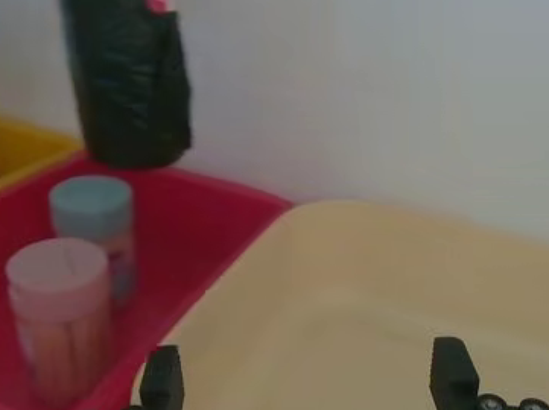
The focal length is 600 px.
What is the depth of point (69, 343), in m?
0.311
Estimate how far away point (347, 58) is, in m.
0.385
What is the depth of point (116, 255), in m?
0.375
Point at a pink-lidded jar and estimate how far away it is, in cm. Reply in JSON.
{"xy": [57, 275], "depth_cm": 30.2}
